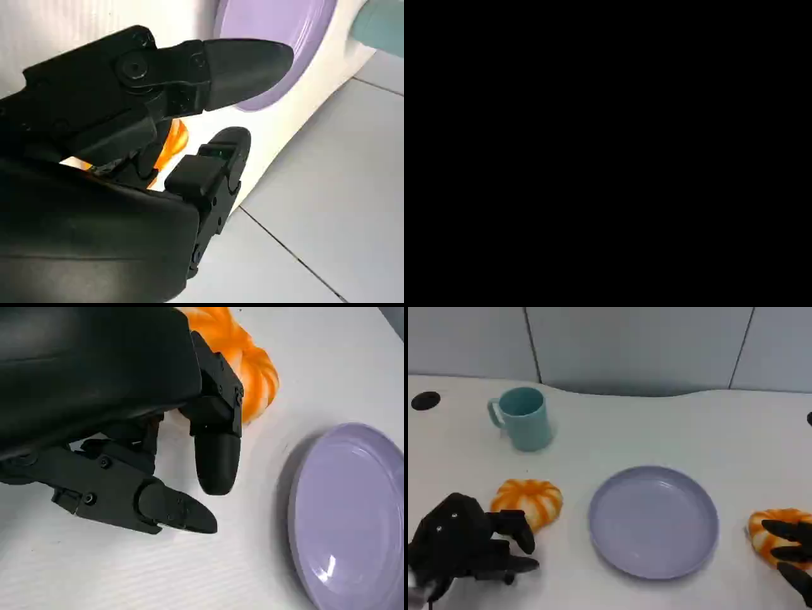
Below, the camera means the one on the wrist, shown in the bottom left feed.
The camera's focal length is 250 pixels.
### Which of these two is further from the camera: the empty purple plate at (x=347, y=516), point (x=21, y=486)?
The empty purple plate at (x=347, y=516)

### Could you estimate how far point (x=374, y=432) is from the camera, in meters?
0.262 meters

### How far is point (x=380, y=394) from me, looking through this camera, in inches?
12.4 inches

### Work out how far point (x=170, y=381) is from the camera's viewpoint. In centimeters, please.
7.5 centimeters

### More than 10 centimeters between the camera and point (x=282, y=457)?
Yes

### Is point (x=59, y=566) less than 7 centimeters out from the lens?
No

